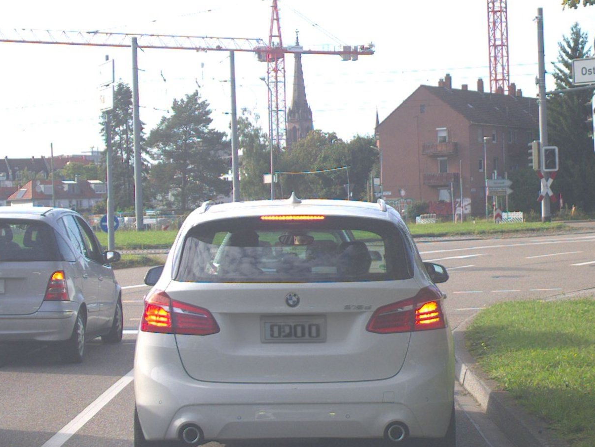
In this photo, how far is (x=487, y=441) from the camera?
439 inches

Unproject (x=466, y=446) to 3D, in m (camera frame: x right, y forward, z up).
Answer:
(1.09, 10.91, -1.42)

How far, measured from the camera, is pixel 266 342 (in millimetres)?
8939

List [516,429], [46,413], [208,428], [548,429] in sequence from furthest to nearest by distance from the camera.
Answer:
1. [46,413]
2. [516,429]
3. [548,429]
4. [208,428]

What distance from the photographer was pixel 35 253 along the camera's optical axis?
54.2ft

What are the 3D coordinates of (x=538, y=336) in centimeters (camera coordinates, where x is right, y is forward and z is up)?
(241, 1692, -112)

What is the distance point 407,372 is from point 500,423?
356 cm

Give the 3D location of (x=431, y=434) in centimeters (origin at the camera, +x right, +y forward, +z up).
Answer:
(70, 885, -109)

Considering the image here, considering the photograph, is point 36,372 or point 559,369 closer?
point 559,369

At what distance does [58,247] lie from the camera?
16491 millimetres

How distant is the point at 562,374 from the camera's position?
13.4 m

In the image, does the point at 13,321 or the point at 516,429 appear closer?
the point at 516,429

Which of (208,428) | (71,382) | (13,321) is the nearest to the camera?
(208,428)

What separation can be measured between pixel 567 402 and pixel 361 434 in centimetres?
301

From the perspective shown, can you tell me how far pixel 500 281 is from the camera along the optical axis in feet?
105

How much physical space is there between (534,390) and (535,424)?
164 centimetres

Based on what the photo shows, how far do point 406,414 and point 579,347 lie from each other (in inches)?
277

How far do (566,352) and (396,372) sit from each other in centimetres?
628

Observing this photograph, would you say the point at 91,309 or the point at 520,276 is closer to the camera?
the point at 91,309

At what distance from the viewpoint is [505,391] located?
12.9 meters

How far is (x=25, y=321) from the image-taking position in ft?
53.7

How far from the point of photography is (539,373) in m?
13.3

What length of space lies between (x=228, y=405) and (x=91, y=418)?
3975 millimetres
